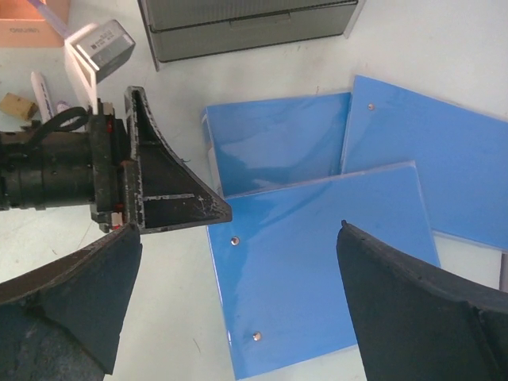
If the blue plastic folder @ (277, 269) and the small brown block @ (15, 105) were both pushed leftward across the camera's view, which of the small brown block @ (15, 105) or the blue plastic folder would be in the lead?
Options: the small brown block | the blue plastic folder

the small brown block

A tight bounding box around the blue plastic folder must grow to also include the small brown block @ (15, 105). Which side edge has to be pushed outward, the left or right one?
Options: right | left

left

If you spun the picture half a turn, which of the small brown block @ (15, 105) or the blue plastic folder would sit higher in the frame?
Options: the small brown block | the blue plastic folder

the blue plastic folder

